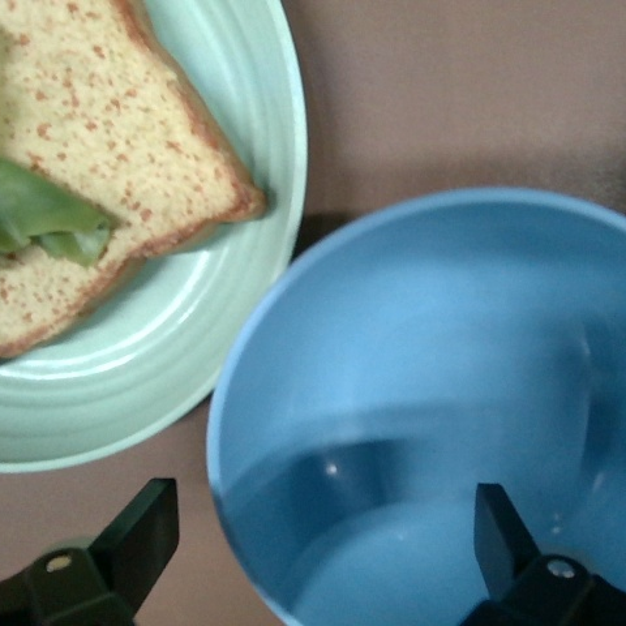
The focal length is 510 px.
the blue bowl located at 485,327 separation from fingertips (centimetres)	8
